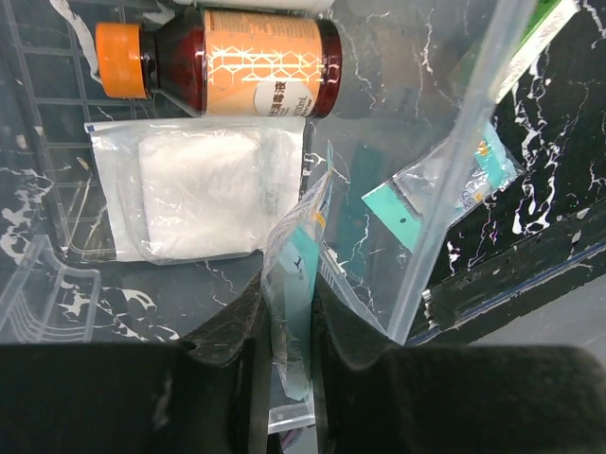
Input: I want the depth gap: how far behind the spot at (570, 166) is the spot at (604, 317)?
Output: 0.174 m.
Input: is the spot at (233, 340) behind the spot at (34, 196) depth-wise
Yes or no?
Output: No.
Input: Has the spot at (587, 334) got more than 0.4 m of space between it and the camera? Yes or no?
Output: Yes.
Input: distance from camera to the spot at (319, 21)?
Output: 0.160 m.
